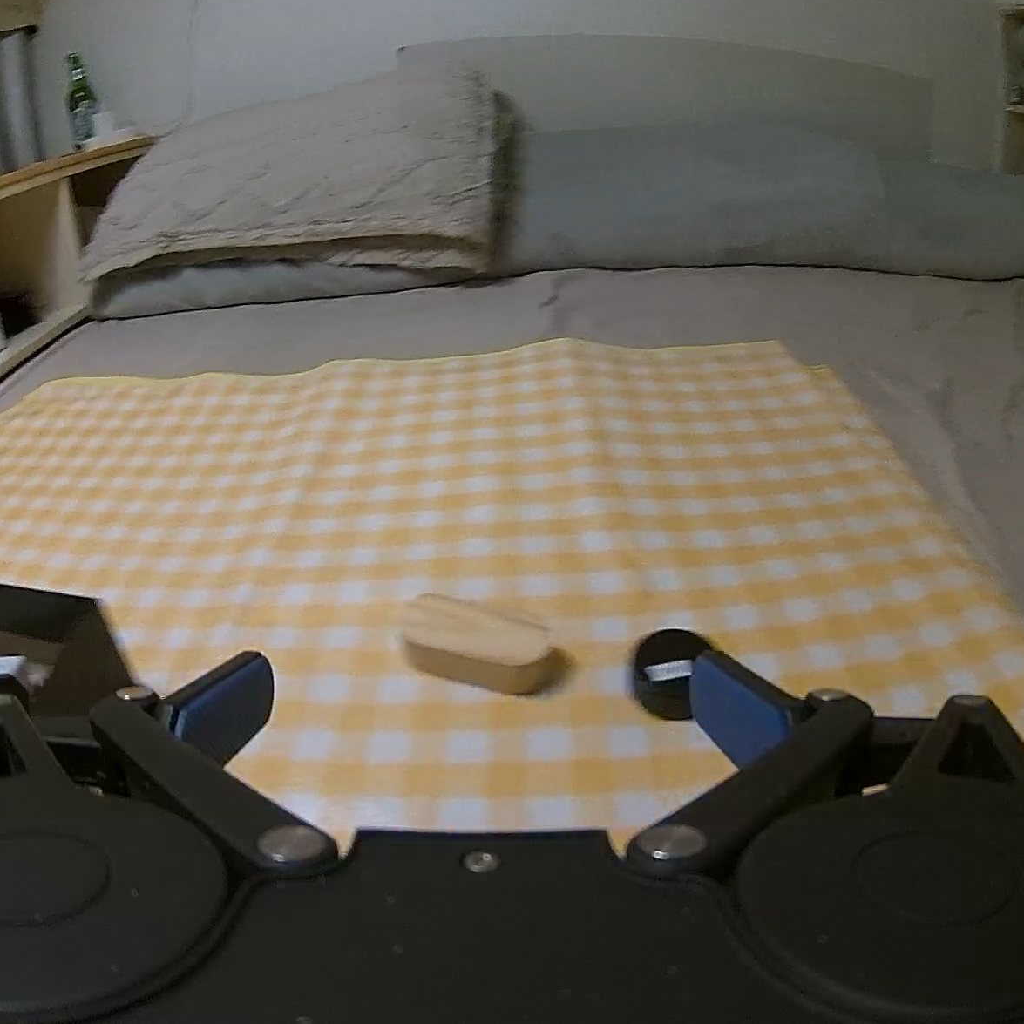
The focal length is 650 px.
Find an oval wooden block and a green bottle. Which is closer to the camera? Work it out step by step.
Oval wooden block: pixel (475, 644), depth ≈ 32.9 cm
Green bottle: pixel (83, 105), depth ≈ 102.0 cm
Comparison: 32.9 < 102.0
Closer to the camera: oval wooden block
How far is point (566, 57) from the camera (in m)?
1.043
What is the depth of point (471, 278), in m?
0.962
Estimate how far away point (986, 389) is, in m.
0.557
